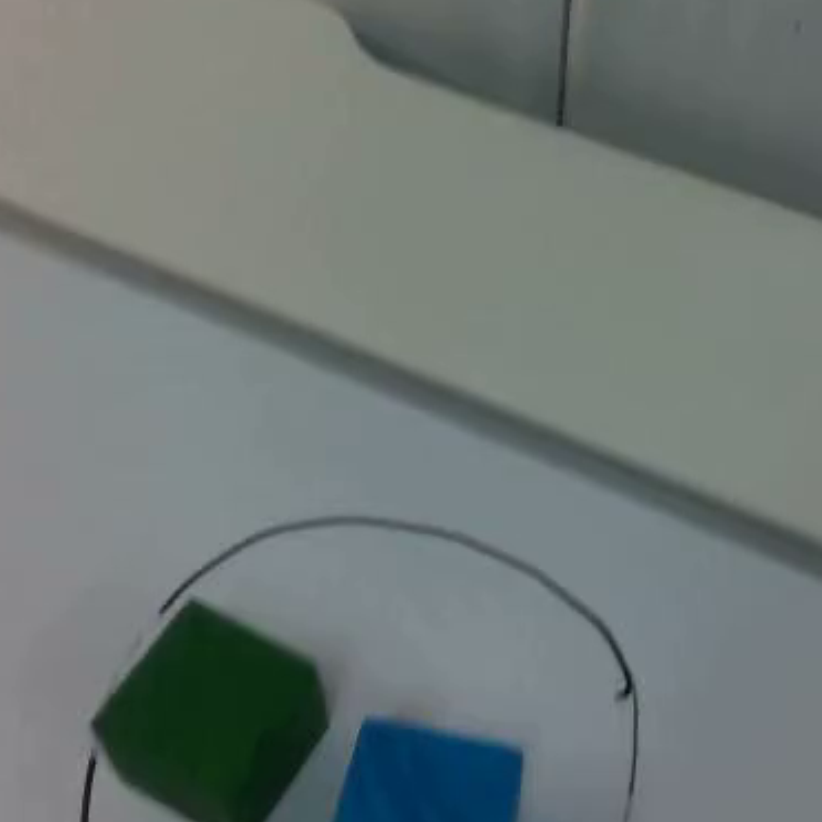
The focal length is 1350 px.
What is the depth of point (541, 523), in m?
0.51
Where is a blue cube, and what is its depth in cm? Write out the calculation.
Position in the image: (426, 800)
Edge pixels: (340, 794), (517, 807)
Apparent size = √((517 − 340)² + (807 − 794)²) = 177 px
True size ≈ 5.1 cm
Depth = focal length × true size ÷ apparent size = 1350 × 5.1 ÷ 177 = 38.9 cm
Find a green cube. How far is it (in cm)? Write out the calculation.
Position in the image: (209, 721)
Edge pixels: (160, 800), (268, 638)
Apparent size = √((268 − 160)² + (800 − 638)²) = 195 px
True size ≈ 6.1 cm
Depth = focal length × true size ÷ apparent size = 1350 × 6.1 ÷ 195 = 42.2 cm
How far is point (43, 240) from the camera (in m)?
0.59
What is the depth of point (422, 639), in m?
0.48
